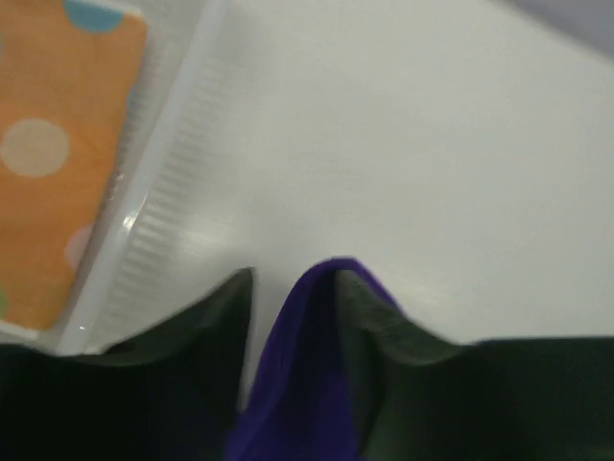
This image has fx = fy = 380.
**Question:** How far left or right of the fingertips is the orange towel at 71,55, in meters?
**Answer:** Left 0.174 meters.

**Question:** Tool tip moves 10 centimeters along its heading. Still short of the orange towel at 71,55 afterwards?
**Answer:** Yes.

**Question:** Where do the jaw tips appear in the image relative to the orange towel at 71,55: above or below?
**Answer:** Below.

